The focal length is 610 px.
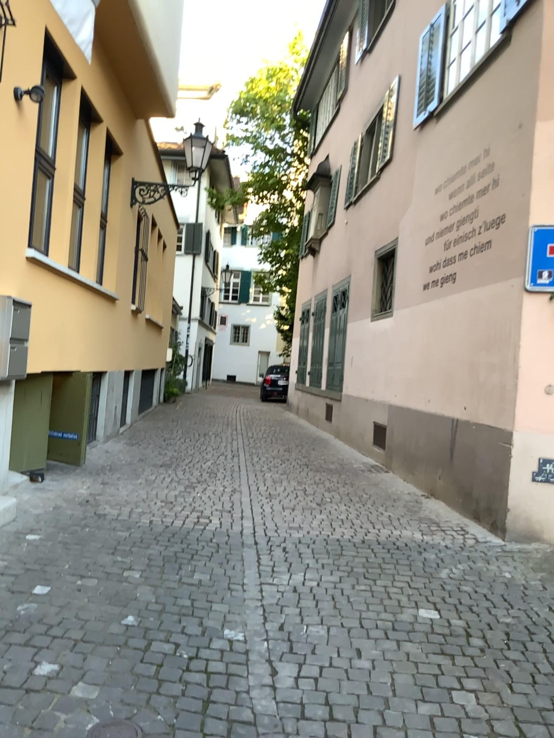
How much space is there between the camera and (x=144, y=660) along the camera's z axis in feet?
8.86

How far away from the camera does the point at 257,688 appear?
8.51ft

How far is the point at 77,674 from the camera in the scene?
2.49m

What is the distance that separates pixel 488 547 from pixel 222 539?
6.81 feet

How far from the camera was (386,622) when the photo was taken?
10.9 ft

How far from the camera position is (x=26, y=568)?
3.58 meters

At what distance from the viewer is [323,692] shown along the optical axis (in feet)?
8.62

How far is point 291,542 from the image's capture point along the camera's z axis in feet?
15.1

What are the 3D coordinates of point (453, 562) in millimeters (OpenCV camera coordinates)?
(1276, 1451, 4418)

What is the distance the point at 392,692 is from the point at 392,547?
1.99 metres

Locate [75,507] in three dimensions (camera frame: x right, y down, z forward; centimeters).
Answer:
(-163, 119, 497)

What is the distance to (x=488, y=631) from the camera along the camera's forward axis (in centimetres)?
329

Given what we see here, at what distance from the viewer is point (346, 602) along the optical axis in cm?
358

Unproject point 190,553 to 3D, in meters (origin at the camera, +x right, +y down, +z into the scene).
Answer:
(-0.58, 1.31, 4.16)
